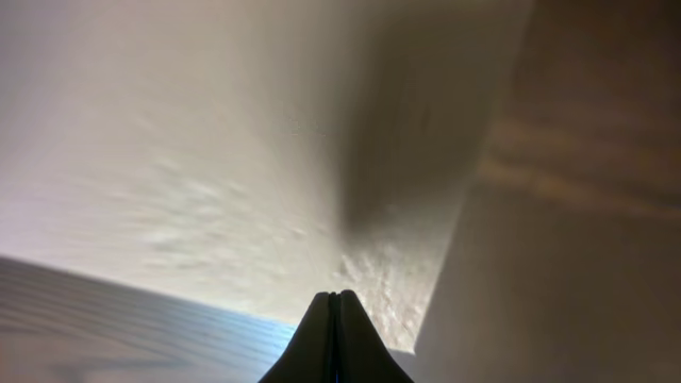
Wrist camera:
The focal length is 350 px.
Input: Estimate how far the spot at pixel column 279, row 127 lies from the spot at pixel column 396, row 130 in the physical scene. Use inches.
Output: Approximately 2.8 inches.
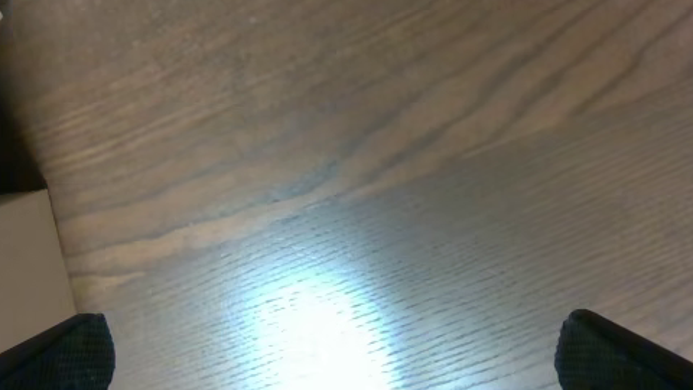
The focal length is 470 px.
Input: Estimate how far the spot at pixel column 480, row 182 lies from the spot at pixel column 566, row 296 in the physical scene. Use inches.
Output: Approximately 3.7 inches.
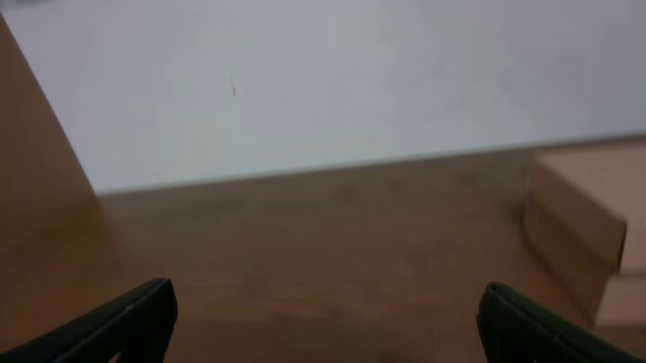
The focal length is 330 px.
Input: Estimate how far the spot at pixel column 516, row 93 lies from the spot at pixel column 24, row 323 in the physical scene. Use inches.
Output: Approximately 30.6 inches.
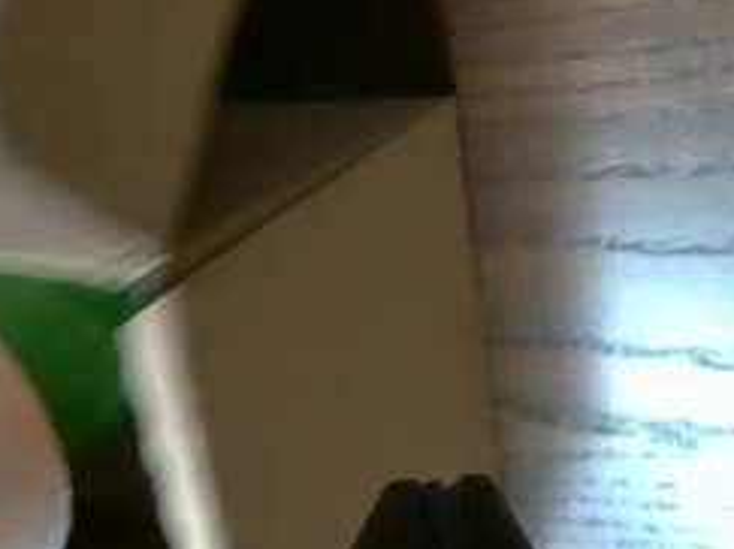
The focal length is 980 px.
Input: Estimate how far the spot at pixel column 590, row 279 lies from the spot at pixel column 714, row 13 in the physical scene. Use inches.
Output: Approximately 2.4 inches.
